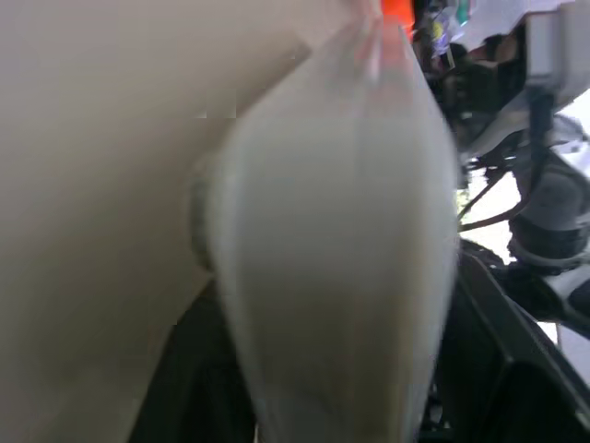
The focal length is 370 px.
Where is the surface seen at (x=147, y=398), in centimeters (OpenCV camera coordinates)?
(-2.3, 2.8, 5.7)

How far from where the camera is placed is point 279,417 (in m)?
0.063

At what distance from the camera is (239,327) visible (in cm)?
6.1

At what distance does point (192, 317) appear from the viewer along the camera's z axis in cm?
6.6

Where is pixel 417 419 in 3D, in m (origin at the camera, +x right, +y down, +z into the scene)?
(0.022, 0.036, 0.065)

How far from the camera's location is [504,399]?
0.060m

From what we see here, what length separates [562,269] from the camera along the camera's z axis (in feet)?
1.056

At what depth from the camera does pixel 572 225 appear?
0.294m

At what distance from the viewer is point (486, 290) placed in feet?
0.217

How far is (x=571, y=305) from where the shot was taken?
0.321 metres

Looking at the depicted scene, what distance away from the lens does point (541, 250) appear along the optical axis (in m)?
0.320

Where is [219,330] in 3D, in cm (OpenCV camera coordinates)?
(-1.3, 1.8, 6.2)
